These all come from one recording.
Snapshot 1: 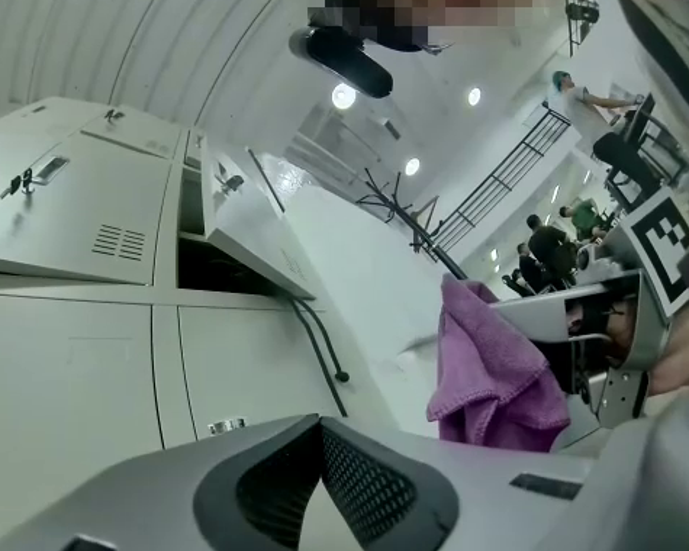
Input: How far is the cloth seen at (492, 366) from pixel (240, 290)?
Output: 13.2 inches
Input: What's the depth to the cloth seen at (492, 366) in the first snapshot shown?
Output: 4.5 inches
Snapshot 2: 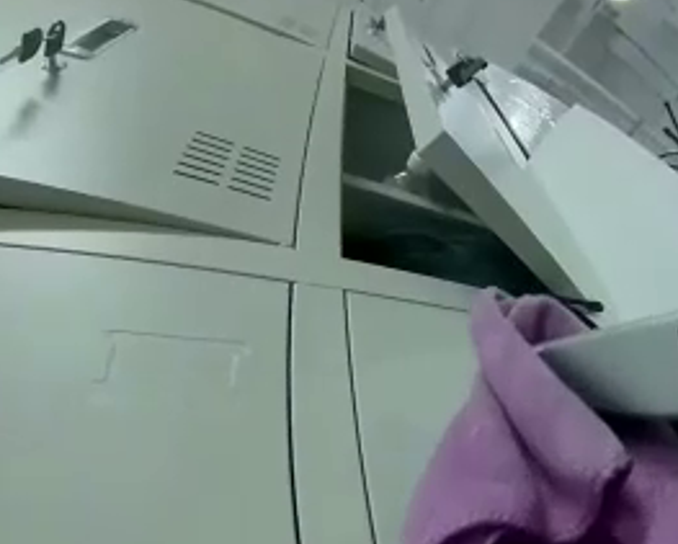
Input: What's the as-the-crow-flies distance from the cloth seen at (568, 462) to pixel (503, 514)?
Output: 0.9 inches
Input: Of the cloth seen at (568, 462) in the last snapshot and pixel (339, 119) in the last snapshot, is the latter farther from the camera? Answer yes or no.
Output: yes
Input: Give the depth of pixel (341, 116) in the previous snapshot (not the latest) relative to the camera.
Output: 150.6 inches
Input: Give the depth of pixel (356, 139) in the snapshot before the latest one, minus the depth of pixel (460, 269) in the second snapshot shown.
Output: 154.1 inches
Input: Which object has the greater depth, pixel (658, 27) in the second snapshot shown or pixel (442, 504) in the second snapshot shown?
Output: pixel (658, 27) in the second snapshot shown
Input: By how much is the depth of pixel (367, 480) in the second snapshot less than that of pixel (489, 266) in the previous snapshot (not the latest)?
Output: 197.9 inches
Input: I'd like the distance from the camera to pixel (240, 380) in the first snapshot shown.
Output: 8.3 inches
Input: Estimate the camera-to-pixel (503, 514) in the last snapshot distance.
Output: 3.4 inches
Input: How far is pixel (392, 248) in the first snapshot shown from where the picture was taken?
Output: 25.8 inches
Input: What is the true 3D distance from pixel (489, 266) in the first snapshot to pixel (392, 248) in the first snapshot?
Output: 227.8 inches
